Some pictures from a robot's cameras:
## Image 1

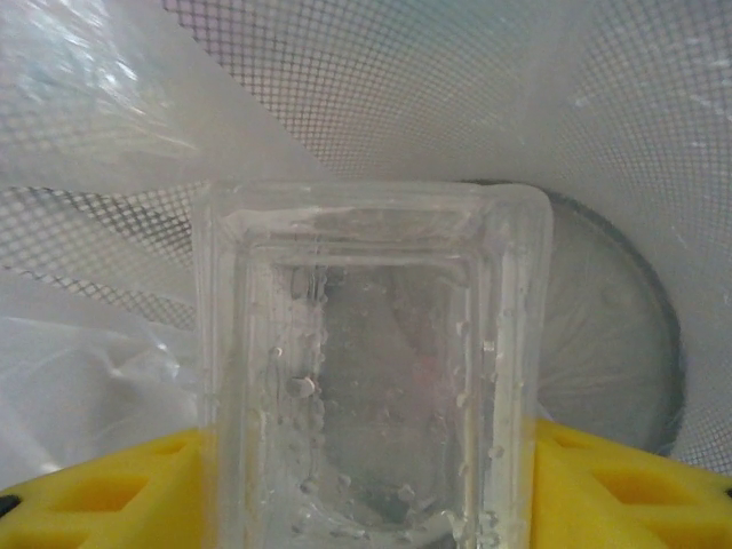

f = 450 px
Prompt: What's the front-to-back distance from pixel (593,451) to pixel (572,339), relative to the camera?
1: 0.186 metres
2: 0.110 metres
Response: 1

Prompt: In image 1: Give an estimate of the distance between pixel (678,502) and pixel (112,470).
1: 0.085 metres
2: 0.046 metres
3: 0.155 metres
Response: 1

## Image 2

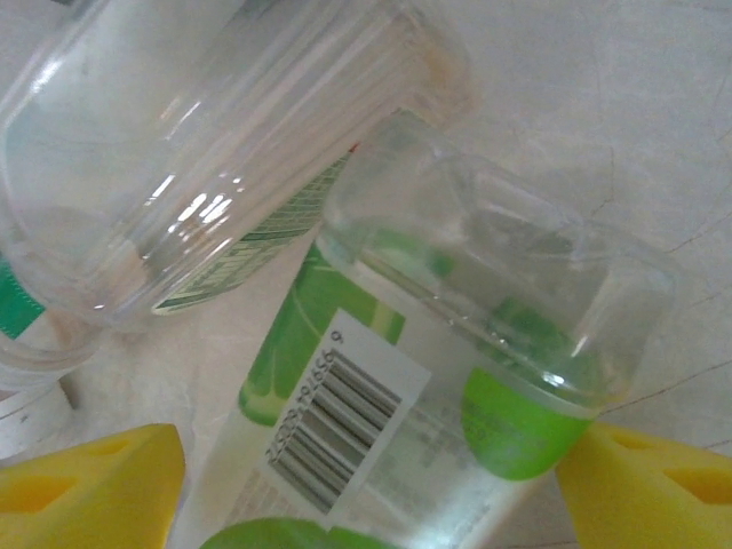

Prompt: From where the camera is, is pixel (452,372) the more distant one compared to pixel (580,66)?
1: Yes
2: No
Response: 2

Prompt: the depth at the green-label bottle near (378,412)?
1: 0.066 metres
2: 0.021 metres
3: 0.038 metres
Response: 1

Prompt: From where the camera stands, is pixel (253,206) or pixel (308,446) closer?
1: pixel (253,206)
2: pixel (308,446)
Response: 2

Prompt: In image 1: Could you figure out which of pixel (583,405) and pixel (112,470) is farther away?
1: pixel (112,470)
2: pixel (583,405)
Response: 2

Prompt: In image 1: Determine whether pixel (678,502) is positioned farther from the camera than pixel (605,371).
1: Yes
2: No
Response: 2

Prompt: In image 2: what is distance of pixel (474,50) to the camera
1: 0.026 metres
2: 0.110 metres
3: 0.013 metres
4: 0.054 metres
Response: 2

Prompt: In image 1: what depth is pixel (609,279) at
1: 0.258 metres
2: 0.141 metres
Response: 1

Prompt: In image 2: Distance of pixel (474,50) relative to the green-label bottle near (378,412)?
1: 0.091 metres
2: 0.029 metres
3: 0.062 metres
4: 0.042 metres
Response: 1

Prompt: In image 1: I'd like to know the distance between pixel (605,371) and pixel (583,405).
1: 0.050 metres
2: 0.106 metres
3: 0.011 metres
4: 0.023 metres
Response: 4

